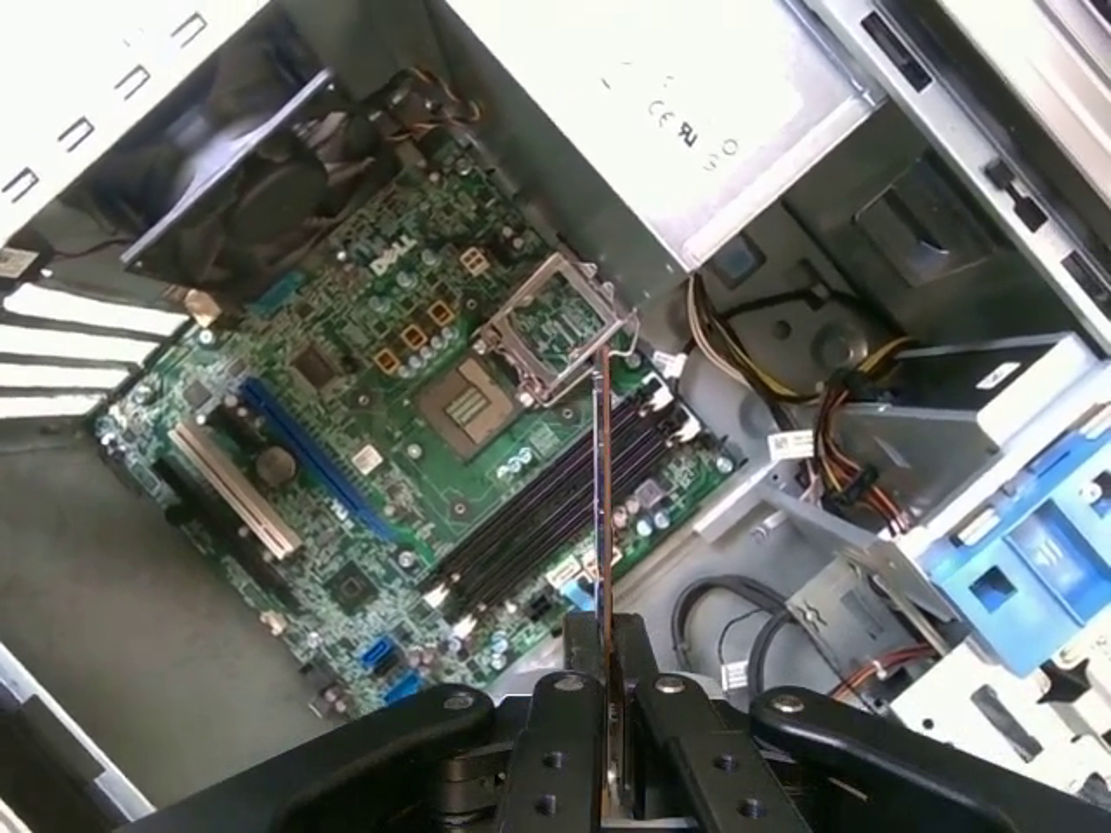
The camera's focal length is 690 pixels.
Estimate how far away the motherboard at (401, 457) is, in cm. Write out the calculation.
Real size ≈ 24.7 cm
Edge pixels: (239, 591), (605, 290)
Size in pixels = √((605 − 239)² + (591 − 290)²) = 474 px
Distance = focal length × real size / size in pixels = 690 × 24.7 / 474 = 36.0 cm
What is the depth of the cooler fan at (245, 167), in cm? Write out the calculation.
Real size ≈ 8.5 cm
Edge pixels: (134, 268), (333, 88)
Size in pixels = √((333 − 134)² + (268 − 88)²) = 268 px
Distance = focal length × real size / size in pixels = 690 × 8.5 / 268 = 21.9 cm
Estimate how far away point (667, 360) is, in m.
0.360
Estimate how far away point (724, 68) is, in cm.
20.8
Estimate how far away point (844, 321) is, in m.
0.360
